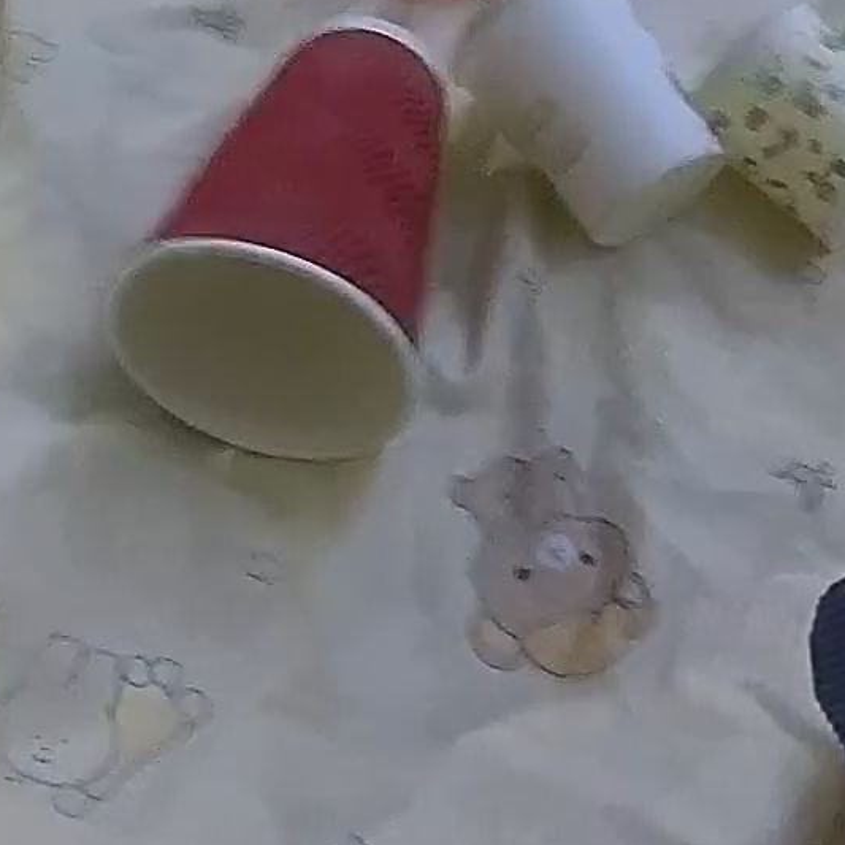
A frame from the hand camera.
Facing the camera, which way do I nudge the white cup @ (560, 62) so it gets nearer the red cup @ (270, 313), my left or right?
right
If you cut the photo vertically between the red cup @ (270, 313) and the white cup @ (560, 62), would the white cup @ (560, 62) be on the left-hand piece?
no
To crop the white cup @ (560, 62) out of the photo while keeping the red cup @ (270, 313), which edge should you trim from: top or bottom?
top
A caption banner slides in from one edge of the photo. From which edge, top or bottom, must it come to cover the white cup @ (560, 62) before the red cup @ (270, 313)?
top
